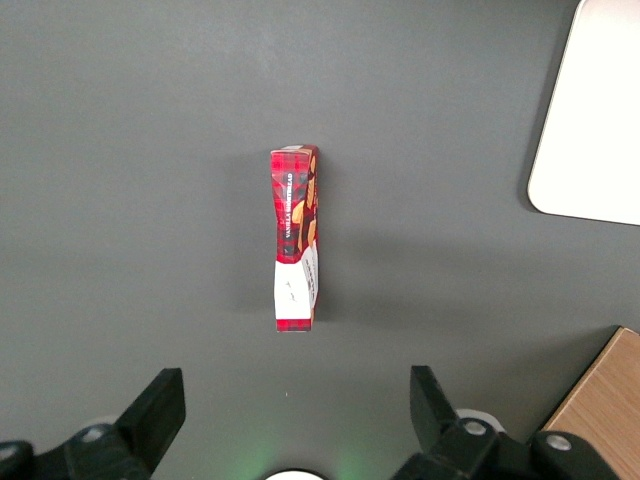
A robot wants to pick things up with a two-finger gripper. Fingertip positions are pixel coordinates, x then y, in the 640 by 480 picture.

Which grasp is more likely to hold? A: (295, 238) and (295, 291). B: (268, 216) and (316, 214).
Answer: B

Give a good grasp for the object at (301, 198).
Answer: [[271, 241], [315, 241]]

